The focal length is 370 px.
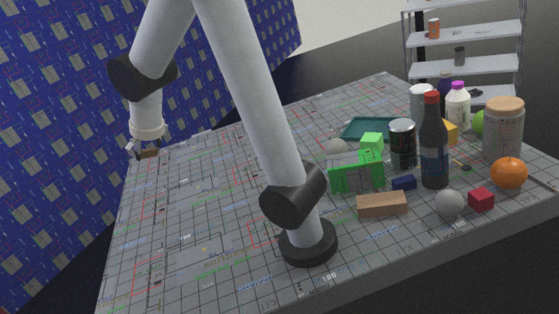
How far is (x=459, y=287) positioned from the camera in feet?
1.038

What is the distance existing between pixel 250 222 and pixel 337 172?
0.819 feet

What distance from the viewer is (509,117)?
0.780 m

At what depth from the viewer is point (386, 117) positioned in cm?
115.3

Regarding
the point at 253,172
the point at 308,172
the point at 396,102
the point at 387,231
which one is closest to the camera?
the point at 308,172

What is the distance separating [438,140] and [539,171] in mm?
255

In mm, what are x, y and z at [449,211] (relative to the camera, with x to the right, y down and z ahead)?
(345, 111, 731)

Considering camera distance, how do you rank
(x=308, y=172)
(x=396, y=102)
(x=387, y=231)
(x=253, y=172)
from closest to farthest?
(x=308, y=172)
(x=387, y=231)
(x=253, y=172)
(x=396, y=102)

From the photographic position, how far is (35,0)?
2348mm

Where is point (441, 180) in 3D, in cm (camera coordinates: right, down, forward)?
(36.9, 5.5, 82.2)

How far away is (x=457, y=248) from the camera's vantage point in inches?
11.97

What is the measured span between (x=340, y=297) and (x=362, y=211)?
20.97 inches

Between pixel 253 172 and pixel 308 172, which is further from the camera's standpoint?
pixel 253 172

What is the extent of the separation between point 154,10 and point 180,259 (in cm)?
54.9

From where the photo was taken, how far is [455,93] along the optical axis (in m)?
0.964

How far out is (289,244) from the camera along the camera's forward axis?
76.5 cm

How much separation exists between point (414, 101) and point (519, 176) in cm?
36.6

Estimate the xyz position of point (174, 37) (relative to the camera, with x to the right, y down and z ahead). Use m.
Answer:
(-0.181, -0.207, 0.643)

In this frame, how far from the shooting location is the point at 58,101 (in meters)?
2.478

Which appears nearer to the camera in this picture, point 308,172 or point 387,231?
point 308,172

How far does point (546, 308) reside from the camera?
373 mm

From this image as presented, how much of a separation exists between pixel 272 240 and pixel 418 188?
14.35 inches
